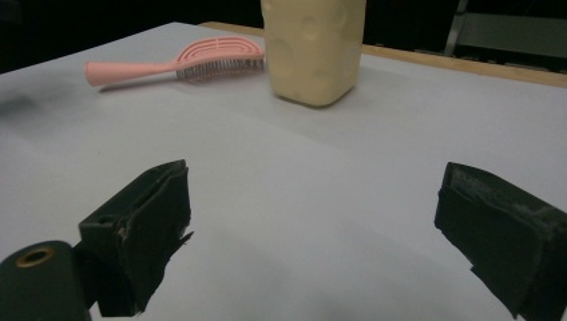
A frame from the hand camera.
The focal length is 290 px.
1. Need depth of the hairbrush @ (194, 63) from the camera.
around 0.364 m
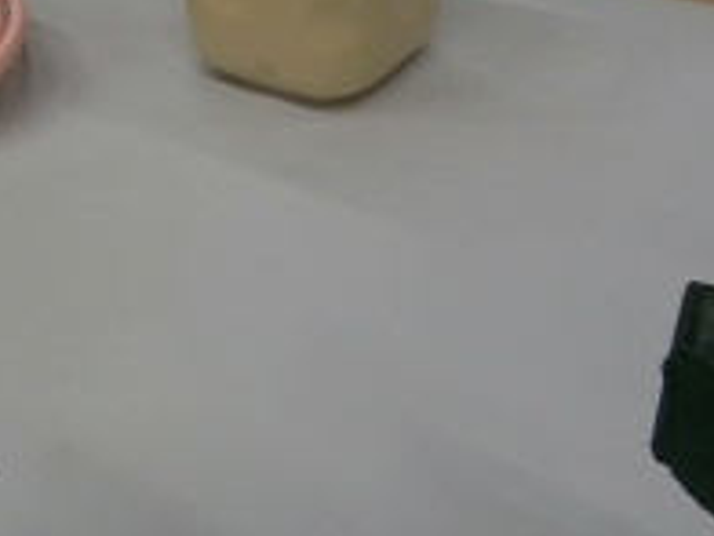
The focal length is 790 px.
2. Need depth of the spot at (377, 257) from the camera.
around 0.237 m
